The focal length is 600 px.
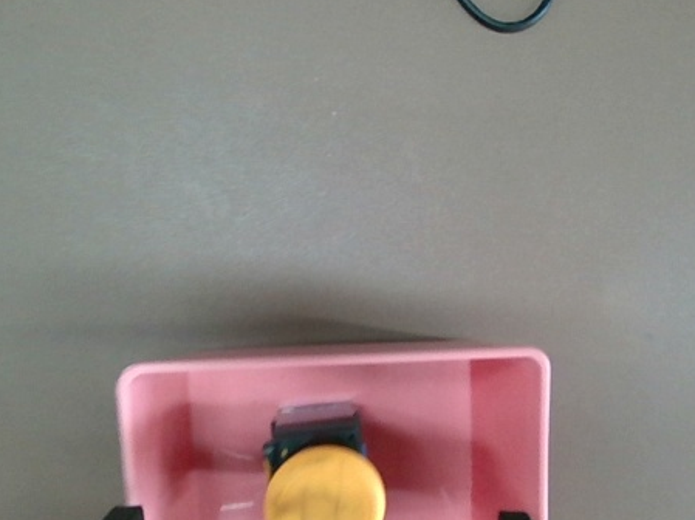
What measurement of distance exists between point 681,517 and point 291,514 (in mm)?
214

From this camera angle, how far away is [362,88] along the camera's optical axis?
0.267 meters

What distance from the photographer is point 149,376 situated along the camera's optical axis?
0.680ft

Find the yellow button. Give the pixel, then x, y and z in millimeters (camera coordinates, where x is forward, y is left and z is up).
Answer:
(322, 503), at (182, 8, -76)

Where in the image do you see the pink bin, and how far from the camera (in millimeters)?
[510, 444], 231 millimeters

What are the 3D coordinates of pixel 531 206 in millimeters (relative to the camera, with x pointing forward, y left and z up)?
(273, -84, 24)

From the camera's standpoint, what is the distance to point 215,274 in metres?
0.262

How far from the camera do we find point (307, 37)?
265 mm

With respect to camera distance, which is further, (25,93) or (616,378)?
(616,378)

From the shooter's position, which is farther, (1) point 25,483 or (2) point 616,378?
(2) point 616,378

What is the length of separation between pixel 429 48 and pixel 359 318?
12.2cm

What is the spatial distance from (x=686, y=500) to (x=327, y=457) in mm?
206

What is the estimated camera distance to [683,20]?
0.279 meters

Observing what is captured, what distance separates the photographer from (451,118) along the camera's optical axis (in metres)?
0.270

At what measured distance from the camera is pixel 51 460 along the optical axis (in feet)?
0.840

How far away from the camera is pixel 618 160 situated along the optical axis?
10.89 inches

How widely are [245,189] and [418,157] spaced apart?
7.7 centimetres

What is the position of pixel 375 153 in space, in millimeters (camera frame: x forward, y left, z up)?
(267, -12, 46)
